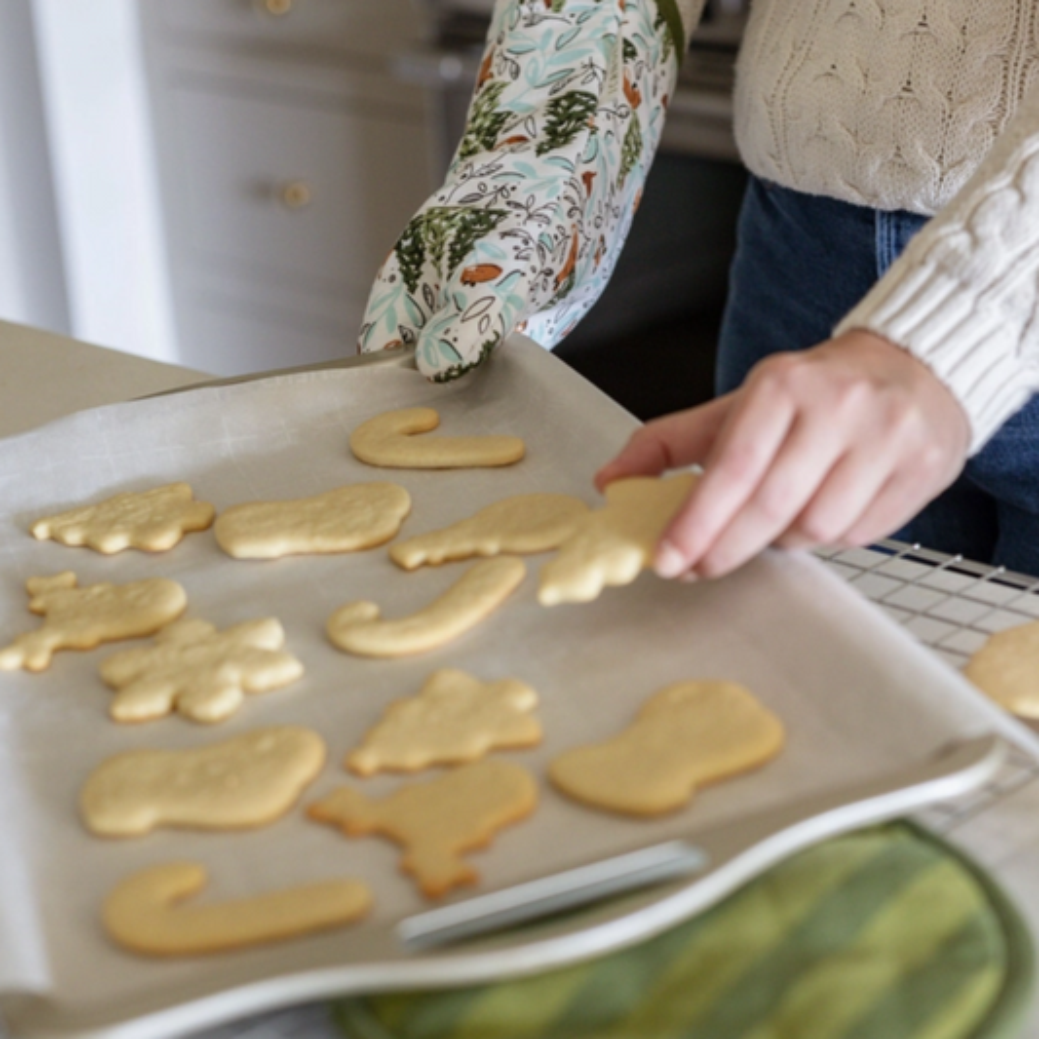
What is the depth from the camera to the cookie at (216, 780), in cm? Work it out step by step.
Edge pixels: (79, 805), (323, 763)
Real size across the view ≈ 9.4 cm
Size in the image = √((323 - 79)² + (805 - 763)²) = 248 px
Focal length ≈ 1420 px
Distance = focal length · real size / size in the image = 1420 · 9.4 / 248 = 53.8 cm
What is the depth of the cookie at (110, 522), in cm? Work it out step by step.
Edge pixels: (36, 538), (211, 505)
Real size across the view ≈ 9.5 cm
Size in the image = √((211 - 36)² + (538 - 505)²) = 178 px
Distance = focal length · real size / size in the image = 1420 · 9.5 / 178 = 75.8 cm
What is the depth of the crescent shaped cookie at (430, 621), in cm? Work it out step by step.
Edge pixels: (328, 638), (524, 574)
Real size across the view ≈ 9.3 cm
Size in the image = √((524 - 328)² + (638 - 574)²) = 206 px
Distance = focal length · real size / size in the image = 1420 · 9.3 / 206 = 64.1 cm
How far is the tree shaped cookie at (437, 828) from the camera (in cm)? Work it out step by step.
Edge pixels: (313, 818), (531, 776)
Real size across the view ≈ 8.0 cm
Size in the image = √((531 - 313)² + (818 - 776)²) = 222 px
Distance = focal length · real size / size in the image = 1420 · 8.0 / 222 = 51.2 cm
